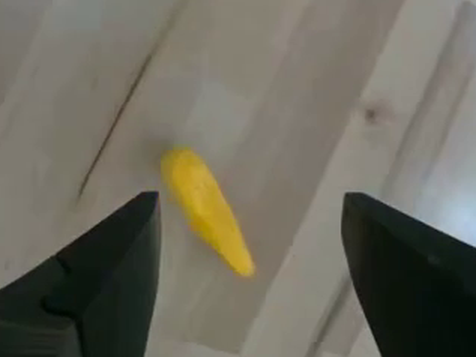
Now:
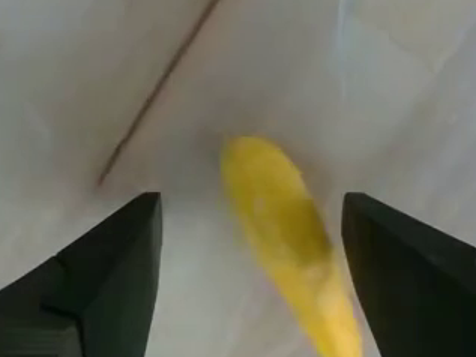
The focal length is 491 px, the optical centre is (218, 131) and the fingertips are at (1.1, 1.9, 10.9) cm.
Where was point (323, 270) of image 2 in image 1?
[226, 218]
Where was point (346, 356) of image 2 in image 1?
[247, 267]
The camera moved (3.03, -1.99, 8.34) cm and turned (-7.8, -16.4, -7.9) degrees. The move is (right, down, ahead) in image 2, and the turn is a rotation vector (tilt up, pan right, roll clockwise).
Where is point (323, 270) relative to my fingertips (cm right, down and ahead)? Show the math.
Same point in image 1: (226, 218)
Lens distortion: small
With the camera's turn undone = (226, 218) rotated by (7.8, 16.4, 7.9) degrees = (362, 163)
Parallax in y = 163 - 270 = -107 px
Pixels from centre = 163 - 131 = 32 px
Depth = (focal length * move down - pixels from centre * move ahead) / parallax = (491 * (-1.99) - 32 * 8.34) / (-107) = (-977.09 - 266.88) / (-107) = -1243.97 / (-107) = 11.6 cm
Right of the camera = (x - centre x) * depth / focal length = (323 - 218) * 11.6 / 491 = 2.5 cm
Down from the camera = (y - centre y) * depth / focal length = (270 - 131) * 11.6 / 491 = 3.3 cm
Offset = (right, down, depth) - fingertips = (2.5, 3.3, 11.6) - (1.1, 1.9, 10.9) = (1.4, 1.4, 0.7) cm
Is that point where the fingertips would close? maybe
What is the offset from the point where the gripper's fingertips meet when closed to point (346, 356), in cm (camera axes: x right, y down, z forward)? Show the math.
Same point in image 1: (247, 267)
Lens distortion: small
With the camera's turn undone = (247, 267) rotated by (7.8, 16.4, 7.9) degrees = (376, 215)
Parallax in y = 215 - 356 = -141 px
Pixels from centre = 215 - 131 = 84 px
Depth = (focal length * move down - pixels from centre * move ahead) / parallax = (491 * (-1.99) - 84 * 8.34) / (-141) = (-977.09 - 700.56) / (-141) = -1677.65 / (-141) = 11.9 cm
Right of the camera = (x - centre x) * depth / focal length = (346 - 218) * 11.9 / 491 = 3.1 cm
Down from the camera = (y - centre y) * depth / focal length = (356 - 131) * 11.9 / 491 = 5.5 cm
Offset = (right, down, depth) - fingertips = (3.1, 5.5, 11.9) - (1.1, 1.9, 10.9) = (2.0, 3.6, 1.0) cm
Is that point where the fingertips would close? no
